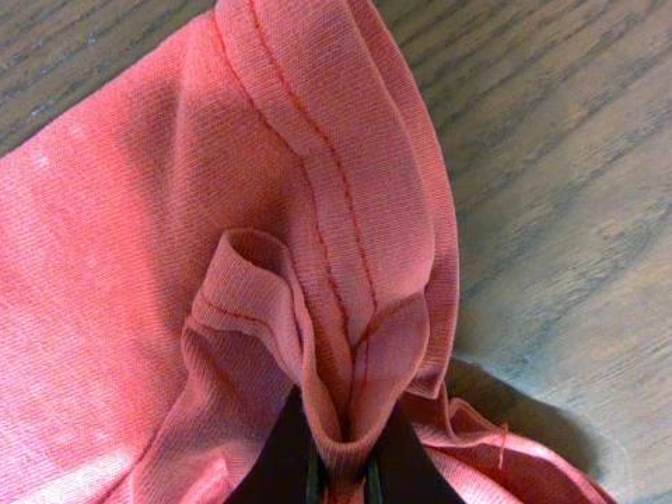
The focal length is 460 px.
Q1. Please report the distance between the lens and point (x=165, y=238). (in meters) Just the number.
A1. 0.091

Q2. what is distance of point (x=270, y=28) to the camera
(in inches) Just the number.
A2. 3.3

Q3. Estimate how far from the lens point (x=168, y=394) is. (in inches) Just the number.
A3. 3.8

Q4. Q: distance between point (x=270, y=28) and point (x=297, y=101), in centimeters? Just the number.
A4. 1.4

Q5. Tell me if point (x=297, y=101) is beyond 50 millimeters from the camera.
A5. yes

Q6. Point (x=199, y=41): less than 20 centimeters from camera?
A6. yes

